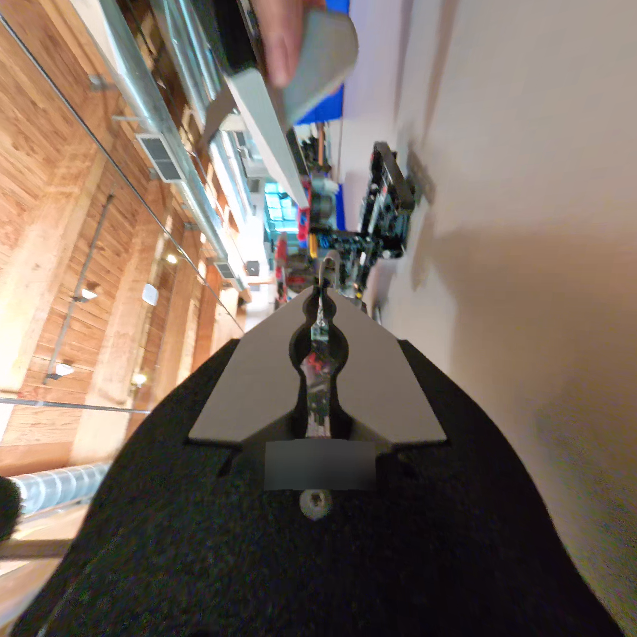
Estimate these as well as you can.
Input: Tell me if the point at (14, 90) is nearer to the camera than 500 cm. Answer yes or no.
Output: yes
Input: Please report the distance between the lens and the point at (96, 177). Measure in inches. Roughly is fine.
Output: 112 in
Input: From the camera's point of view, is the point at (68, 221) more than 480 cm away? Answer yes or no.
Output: no
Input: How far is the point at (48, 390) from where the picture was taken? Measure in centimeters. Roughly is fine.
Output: 265 cm
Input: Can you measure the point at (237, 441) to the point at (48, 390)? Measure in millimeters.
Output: 3771 mm
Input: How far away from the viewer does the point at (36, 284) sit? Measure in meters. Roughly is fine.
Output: 2.26 m
